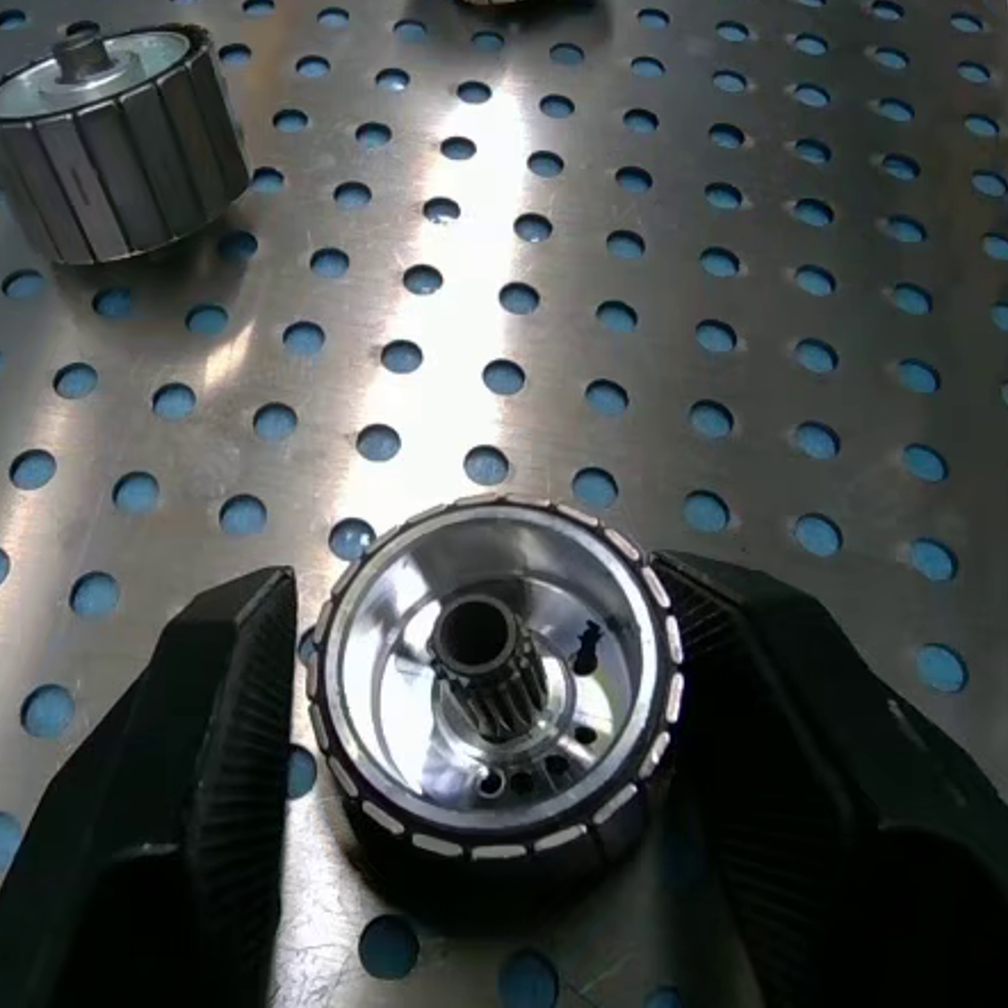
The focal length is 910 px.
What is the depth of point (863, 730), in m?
0.07
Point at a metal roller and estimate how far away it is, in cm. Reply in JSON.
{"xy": [108, 140], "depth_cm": 12.7}
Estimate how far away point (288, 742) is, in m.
0.10
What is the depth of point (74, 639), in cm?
11.4
